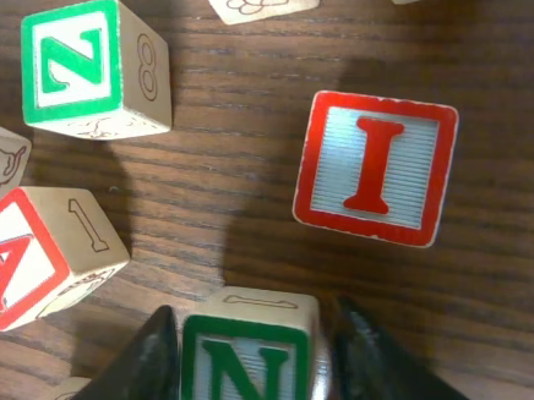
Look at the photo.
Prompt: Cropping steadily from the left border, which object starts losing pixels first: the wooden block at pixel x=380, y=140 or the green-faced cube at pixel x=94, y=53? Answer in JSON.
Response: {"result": "the green-faced cube"}

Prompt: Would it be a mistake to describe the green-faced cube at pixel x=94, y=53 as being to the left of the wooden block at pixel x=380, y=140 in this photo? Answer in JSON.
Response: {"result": "no"}

